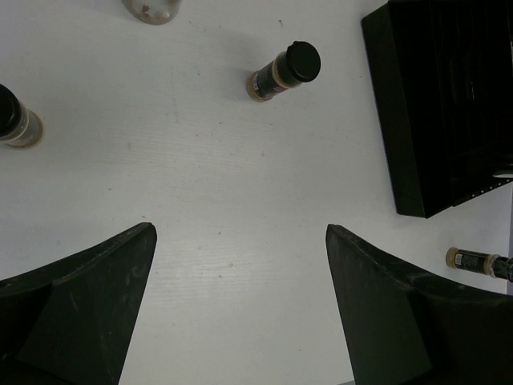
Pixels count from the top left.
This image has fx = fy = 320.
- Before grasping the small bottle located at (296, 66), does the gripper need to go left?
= nope
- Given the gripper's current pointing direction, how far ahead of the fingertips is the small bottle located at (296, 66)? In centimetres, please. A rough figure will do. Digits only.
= 22
